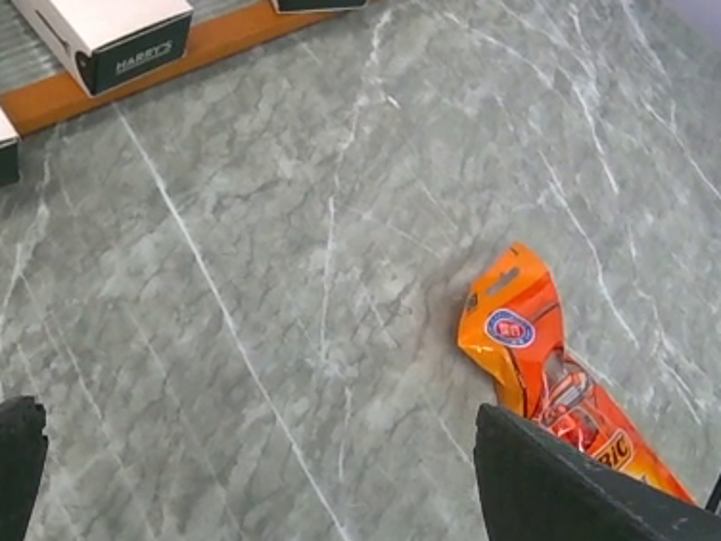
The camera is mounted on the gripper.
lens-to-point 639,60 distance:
0.56 m
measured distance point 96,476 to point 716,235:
0.42 m
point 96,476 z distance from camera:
0.30 m
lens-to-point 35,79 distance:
0.37 m
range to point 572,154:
0.49 m
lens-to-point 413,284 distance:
0.41 m
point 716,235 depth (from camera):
0.52 m
